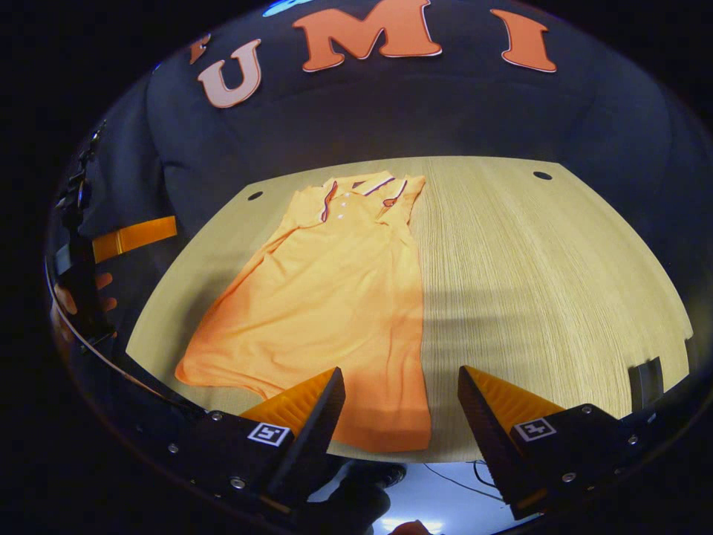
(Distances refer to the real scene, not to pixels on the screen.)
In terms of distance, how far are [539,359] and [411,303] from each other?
0.523 ft

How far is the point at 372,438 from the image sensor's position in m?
0.161

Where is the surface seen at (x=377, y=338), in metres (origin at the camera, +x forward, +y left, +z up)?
(0.237, -0.020, -0.084)

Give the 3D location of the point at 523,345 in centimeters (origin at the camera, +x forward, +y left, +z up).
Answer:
(18.4, -16.4, -9.0)

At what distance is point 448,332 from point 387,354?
0.068m

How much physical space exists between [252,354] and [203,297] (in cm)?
19.8

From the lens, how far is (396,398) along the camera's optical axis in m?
0.185

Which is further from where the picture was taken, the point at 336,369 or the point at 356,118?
the point at 356,118

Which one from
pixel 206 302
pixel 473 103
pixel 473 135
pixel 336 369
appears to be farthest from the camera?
pixel 473 135

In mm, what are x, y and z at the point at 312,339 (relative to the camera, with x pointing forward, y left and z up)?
(259, 53, -92)

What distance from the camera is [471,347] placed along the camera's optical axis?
204 millimetres

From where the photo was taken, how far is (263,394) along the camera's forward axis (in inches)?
8.59

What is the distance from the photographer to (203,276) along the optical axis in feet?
1.393

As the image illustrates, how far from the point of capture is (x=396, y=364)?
0.689 ft

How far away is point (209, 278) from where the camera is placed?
1.351ft

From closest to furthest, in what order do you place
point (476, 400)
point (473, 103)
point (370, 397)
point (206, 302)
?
point (476, 400) < point (370, 397) < point (206, 302) < point (473, 103)

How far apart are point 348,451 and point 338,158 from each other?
778 millimetres

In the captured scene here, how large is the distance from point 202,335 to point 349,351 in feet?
0.794

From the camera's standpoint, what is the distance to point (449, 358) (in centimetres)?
20.3

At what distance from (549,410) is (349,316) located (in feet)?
0.756

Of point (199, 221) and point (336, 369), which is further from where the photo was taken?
point (199, 221)

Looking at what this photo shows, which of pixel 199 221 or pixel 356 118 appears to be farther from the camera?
pixel 199 221

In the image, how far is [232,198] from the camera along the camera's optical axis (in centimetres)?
75.0
